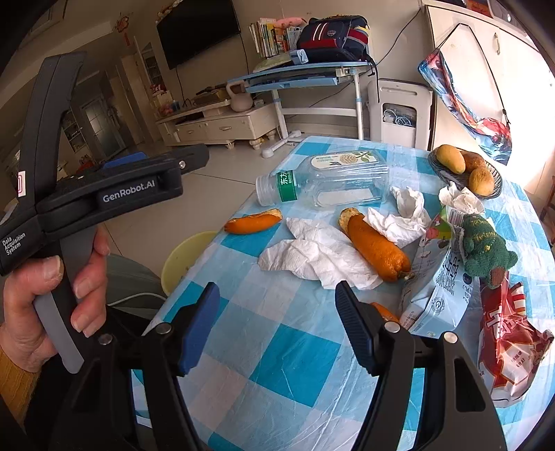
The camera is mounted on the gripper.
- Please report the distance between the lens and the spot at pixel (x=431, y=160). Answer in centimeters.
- 27.0 centimeters
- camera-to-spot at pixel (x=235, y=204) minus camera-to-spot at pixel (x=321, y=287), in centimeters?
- 88.2 centimeters
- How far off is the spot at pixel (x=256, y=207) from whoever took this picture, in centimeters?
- 28.5 centimeters
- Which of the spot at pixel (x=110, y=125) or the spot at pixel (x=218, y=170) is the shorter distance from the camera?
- the spot at pixel (x=218, y=170)
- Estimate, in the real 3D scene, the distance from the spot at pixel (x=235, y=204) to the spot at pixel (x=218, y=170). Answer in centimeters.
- 49.9 centimeters
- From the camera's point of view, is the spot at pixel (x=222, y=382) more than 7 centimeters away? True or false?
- true
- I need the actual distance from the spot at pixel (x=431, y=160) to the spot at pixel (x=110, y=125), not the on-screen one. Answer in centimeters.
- 546.6 centimeters
